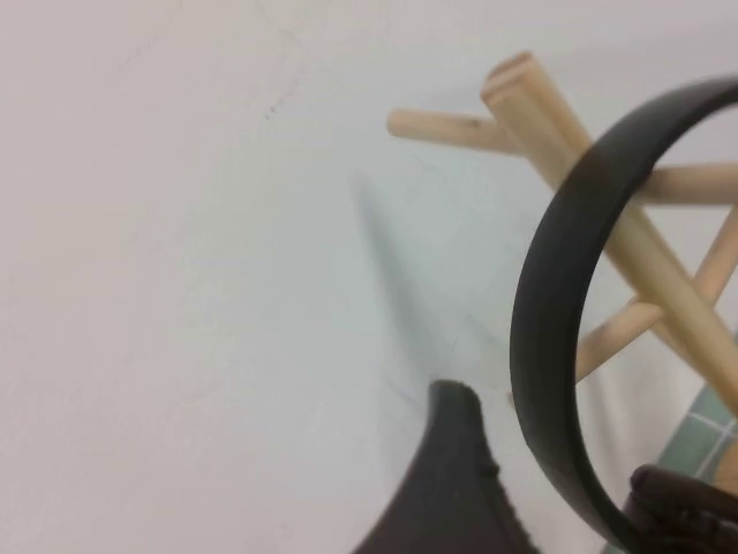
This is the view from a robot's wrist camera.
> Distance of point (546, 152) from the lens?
22 cm.
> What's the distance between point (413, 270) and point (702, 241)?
22 cm.
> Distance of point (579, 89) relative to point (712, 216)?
15 cm.
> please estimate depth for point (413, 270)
35 cm.
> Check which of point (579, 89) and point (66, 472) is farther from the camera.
Point (579, 89).
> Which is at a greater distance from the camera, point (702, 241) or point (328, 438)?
Point (702, 241).
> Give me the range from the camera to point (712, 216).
46 cm.
